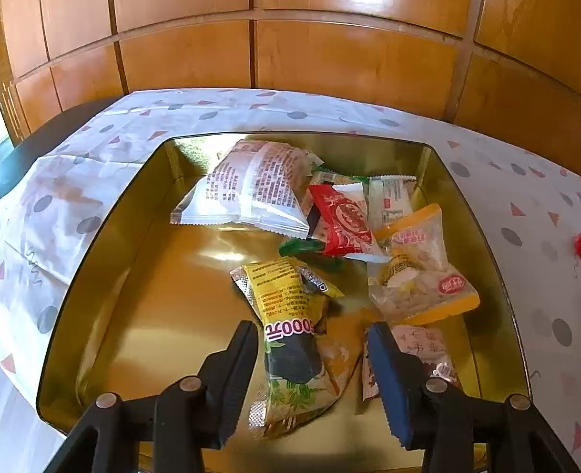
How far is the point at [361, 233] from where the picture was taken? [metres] about 0.198m
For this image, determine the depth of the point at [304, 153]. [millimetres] about 252mm
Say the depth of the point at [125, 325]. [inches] about 7.4in
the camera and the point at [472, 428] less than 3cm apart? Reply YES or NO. NO
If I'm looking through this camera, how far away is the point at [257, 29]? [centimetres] about 44.7cm
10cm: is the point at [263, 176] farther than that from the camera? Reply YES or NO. YES
